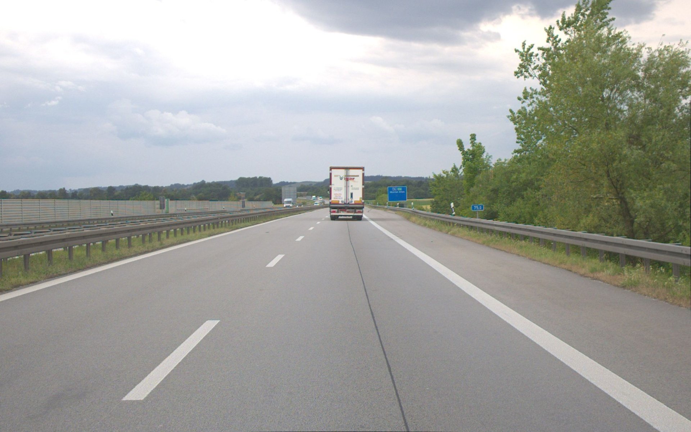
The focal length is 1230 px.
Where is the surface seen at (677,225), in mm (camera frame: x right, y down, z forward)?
(10969, 441, 40425)

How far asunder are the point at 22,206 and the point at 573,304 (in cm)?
6493

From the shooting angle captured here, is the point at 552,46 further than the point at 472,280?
Yes

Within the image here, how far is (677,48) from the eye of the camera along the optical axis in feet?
123

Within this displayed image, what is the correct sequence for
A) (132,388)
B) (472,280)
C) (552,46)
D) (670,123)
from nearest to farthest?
(132,388) → (472,280) → (670,123) → (552,46)

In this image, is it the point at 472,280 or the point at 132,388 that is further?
the point at 472,280

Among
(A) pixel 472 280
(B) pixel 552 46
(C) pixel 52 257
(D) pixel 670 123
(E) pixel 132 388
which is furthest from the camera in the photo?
(B) pixel 552 46

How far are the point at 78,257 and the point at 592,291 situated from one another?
45.2 ft

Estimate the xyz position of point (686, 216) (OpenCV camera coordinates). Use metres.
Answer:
(10.38, 0.14, 37.30)

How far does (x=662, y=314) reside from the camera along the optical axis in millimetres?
15930

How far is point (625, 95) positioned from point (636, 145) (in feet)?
8.96

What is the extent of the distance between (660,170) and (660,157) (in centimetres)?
59

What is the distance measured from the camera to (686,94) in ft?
121

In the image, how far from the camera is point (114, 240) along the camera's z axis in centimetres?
3263

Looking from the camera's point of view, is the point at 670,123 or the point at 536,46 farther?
the point at 536,46

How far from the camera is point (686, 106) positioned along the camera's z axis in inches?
1455

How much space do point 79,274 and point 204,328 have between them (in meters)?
10.3

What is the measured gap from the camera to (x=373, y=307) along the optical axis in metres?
16.9

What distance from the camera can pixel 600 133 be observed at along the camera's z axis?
38.8m

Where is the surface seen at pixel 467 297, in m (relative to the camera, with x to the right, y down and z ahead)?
(1.89, 1.30, 18.80)

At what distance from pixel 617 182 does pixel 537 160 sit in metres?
13.1

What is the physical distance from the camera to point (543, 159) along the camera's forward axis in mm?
49397

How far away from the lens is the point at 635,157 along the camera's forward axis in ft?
122
